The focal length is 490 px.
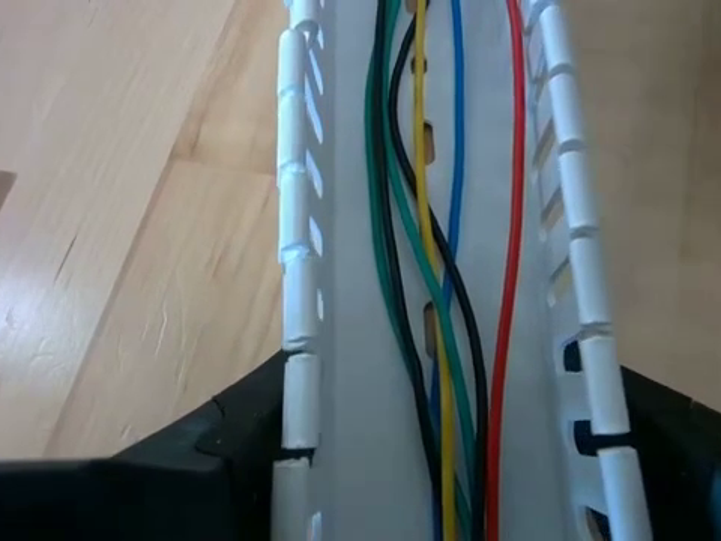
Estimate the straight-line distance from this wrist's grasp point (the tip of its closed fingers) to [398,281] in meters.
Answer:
0.02

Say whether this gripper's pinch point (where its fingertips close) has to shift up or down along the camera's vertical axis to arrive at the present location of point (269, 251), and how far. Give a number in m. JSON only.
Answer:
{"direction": "up", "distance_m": 0.025}

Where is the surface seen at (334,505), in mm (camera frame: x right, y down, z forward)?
(-5, 50, 103)

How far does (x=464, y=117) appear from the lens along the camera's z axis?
0.413 feet

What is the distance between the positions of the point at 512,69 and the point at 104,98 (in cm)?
12.2

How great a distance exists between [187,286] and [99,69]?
0.267ft

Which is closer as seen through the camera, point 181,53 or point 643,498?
point 643,498

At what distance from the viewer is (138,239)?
13.7 cm

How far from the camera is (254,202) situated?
13.4 cm

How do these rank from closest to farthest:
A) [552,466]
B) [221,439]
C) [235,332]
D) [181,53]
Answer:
[221,439]
[552,466]
[235,332]
[181,53]

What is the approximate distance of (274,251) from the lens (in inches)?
5.04

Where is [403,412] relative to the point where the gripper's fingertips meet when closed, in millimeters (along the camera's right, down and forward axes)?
(-8, 11, -2)

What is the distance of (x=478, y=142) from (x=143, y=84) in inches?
4.08

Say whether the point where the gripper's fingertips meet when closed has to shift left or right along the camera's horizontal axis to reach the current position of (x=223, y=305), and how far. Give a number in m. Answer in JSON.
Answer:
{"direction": "left", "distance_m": 0.052}

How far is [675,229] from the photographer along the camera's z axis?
11.1cm

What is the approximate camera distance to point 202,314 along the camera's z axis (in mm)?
127

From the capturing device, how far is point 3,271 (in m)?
0.14

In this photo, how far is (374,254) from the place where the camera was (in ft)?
0.39

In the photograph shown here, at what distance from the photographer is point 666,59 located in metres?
0.12

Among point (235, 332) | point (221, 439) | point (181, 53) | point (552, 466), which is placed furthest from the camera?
point (181, 53)

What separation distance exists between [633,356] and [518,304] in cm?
2.8

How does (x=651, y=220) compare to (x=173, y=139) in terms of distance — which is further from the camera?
(x=173, y=139)

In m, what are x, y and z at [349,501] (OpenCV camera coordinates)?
(-0.002, 0.049, 0.103)

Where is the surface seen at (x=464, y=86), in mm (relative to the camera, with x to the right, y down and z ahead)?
(28, -49, 128)

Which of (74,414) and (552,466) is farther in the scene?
(74,414)

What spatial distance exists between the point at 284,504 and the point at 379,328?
1.93 inches
